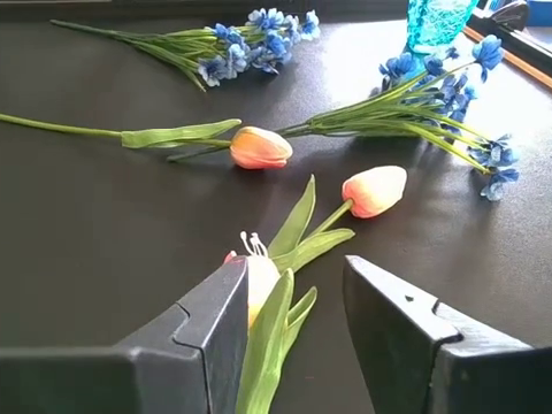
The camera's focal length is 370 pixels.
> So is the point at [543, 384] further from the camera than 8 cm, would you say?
No.
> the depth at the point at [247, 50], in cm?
About 41.7 cm.
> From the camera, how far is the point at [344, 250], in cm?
About 25.8 cm.
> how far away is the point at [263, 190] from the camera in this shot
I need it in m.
About 0.292 m.
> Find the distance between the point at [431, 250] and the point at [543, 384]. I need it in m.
About 0.239 m.
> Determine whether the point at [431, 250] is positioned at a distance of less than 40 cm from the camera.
Yes.
